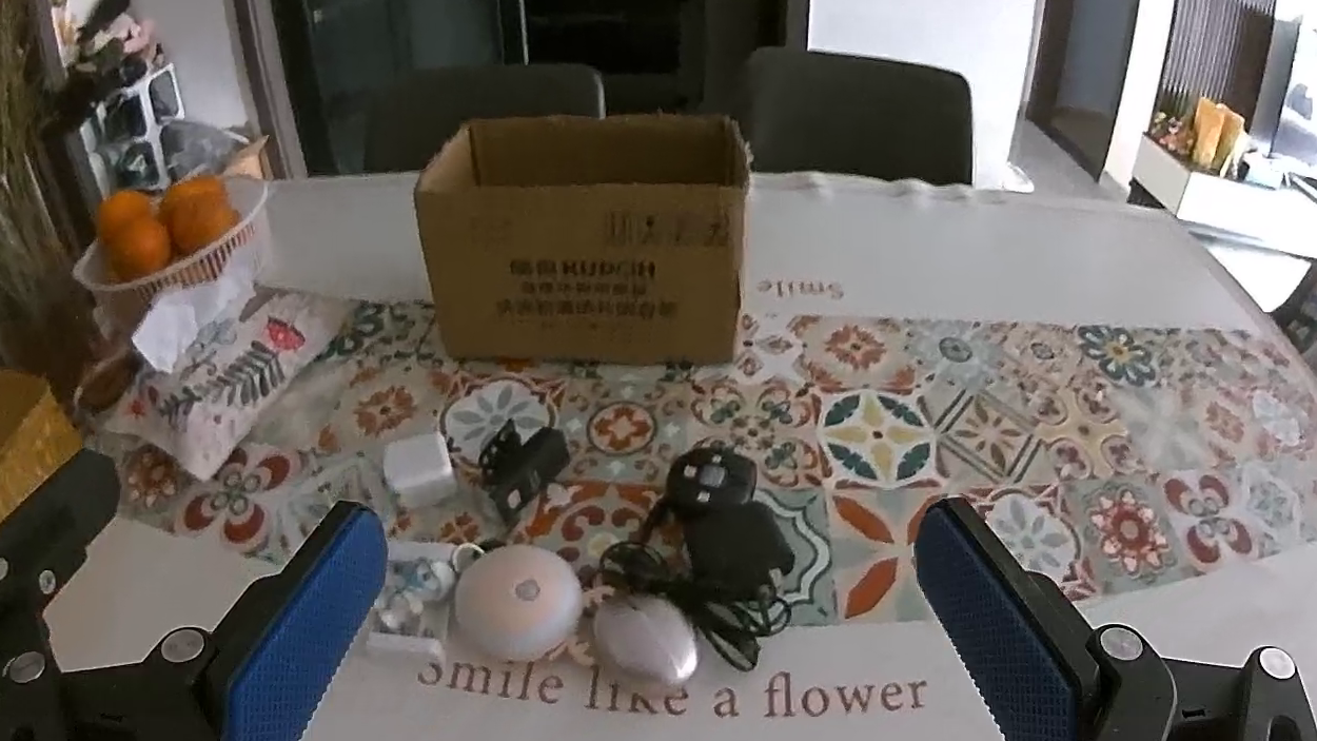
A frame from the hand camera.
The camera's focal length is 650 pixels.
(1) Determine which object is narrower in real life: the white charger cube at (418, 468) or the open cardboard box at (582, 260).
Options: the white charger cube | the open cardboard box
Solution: the white charger cube
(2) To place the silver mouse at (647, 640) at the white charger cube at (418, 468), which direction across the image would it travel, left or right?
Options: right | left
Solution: left
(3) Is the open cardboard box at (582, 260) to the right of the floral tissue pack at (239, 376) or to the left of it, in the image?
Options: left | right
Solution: right
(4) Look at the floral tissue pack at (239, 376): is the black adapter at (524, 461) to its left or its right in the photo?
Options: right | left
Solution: right
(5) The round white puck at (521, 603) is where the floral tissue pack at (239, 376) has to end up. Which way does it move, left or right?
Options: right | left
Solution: right
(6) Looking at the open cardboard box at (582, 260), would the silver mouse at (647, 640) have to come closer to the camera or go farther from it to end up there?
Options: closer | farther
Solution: farther
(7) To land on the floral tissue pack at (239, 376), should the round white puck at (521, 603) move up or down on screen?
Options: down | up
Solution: up
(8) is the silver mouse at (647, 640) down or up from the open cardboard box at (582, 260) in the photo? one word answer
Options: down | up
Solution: down
